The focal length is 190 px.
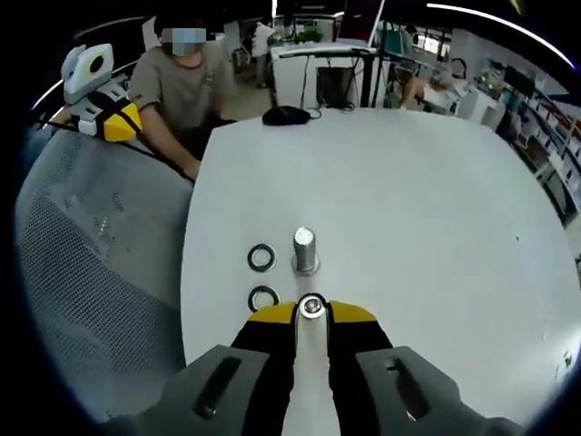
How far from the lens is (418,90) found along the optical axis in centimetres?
147.6

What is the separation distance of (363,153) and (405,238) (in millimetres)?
181

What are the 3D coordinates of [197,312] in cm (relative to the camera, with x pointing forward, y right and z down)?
(17.9, -12.5, 10.9)

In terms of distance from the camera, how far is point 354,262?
214 millimetres

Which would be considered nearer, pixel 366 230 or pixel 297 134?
pixel 366 230

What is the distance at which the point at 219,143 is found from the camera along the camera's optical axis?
378mm

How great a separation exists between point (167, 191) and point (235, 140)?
195mm

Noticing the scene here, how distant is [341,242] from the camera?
0.753 feet

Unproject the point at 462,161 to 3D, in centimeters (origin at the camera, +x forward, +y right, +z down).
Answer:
(33.7, 38.6, -14.0)

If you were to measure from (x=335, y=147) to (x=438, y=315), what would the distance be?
32.3cm

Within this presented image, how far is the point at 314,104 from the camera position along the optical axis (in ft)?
6.426

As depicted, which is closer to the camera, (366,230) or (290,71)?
(366,230)

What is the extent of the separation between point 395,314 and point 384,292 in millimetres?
29

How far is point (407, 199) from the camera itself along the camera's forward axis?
0.267 meters

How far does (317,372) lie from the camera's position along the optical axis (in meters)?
0.144

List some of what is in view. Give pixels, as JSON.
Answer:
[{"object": "stud", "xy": [311, 307]}]

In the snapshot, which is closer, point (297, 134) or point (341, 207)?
point (341, 207)
